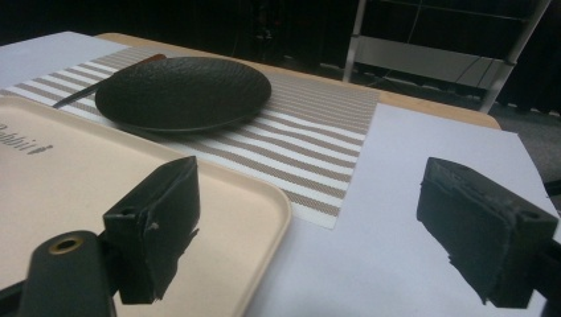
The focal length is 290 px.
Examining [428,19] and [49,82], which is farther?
[428,19]

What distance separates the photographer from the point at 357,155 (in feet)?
1.00

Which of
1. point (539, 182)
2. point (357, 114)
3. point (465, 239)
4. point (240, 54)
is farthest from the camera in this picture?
point (240, 54)

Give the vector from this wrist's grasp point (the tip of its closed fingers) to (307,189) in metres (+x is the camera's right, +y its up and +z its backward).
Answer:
(0.016, -0.022, -0.148)

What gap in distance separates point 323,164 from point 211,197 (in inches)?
4.55

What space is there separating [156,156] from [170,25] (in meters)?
1.52

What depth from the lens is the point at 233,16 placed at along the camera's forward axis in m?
1.48

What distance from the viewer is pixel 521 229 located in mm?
61

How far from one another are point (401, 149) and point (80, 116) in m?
0.35

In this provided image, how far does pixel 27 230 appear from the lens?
205mm

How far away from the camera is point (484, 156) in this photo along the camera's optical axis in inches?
12.58

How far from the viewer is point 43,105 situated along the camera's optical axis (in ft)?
1.05

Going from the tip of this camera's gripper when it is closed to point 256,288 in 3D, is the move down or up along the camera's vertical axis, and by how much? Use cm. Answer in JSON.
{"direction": "down", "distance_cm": 7.3}

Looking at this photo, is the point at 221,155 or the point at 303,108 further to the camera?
the point at 303,108

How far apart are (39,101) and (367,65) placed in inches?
80.65

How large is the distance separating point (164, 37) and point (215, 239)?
1660 millimetres

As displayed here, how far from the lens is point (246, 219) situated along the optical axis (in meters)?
0.23

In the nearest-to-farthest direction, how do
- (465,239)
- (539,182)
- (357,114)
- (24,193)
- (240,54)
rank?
(465,239) < (24,193) < (539,182) < (357,114) < (240,54)

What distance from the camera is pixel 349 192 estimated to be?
0.26m

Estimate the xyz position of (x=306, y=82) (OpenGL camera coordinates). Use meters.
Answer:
(0.042, 0.120, -0.458)

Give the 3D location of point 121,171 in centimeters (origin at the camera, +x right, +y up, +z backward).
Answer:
(-14.4, -1.2, -26.0)

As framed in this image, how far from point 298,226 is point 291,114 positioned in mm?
178

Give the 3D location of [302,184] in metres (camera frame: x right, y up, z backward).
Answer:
(0.021, -0.024, -0.266)

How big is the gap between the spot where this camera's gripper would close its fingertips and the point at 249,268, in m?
0.11

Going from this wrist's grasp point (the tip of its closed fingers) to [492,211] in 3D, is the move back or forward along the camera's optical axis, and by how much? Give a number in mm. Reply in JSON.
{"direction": "back", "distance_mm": 46}

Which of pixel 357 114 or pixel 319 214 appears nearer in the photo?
pixel 319 214

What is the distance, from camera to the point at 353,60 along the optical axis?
165.2 cm
